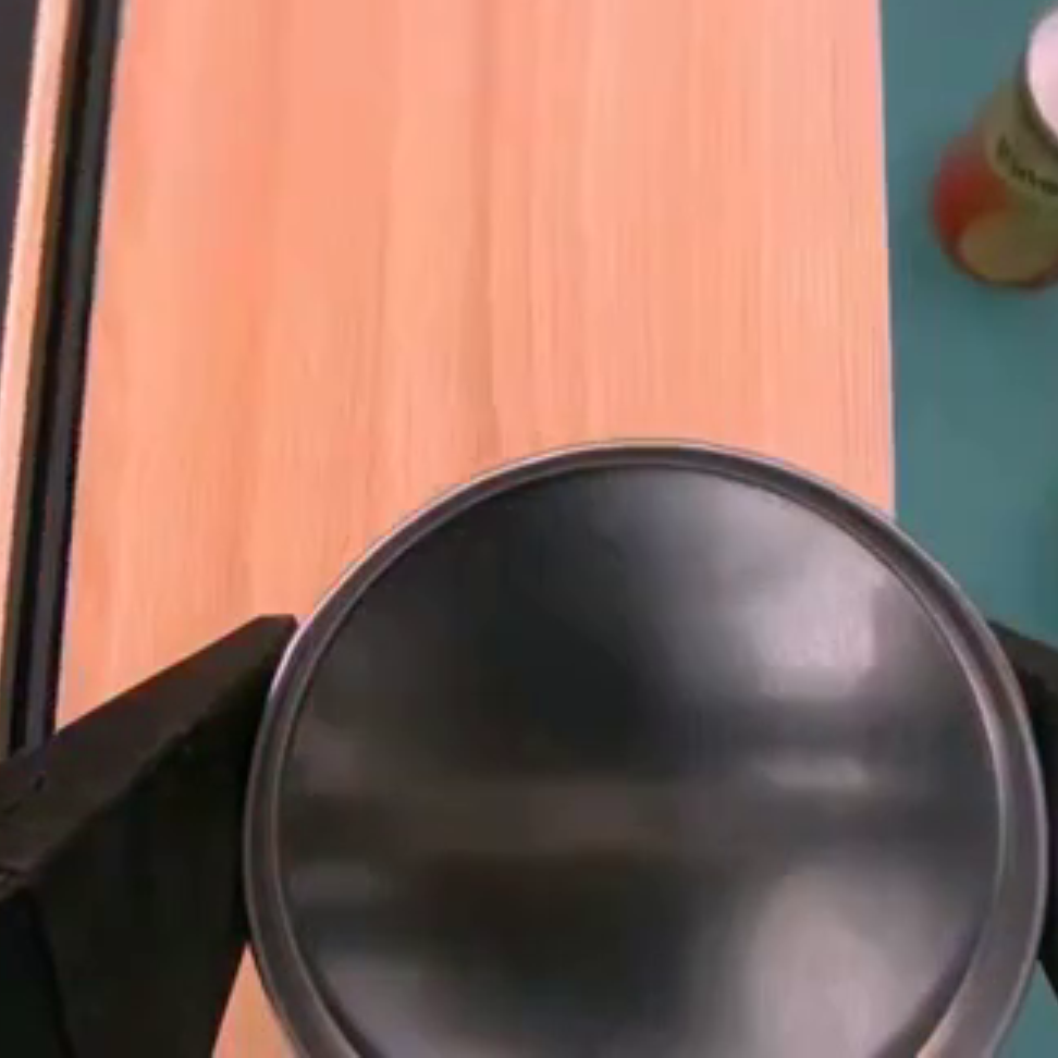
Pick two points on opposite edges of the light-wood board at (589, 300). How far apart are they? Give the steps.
True size: about 19.2 cm
Edges: (96, 300), (886, 300)
Apparent size = 886 - 96 = 790 px
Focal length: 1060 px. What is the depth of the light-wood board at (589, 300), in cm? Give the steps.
Depth = focal length * true size / apparent size = 1060 * 19.2 / 790 = 25.8 cm
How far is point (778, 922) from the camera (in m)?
0.089
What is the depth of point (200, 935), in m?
0.081
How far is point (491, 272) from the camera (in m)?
0.257
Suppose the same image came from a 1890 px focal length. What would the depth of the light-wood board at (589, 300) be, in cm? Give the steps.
Depth = focal length * true size / apparent size = 1890 * 19.2 / 790 = 45.9 cm
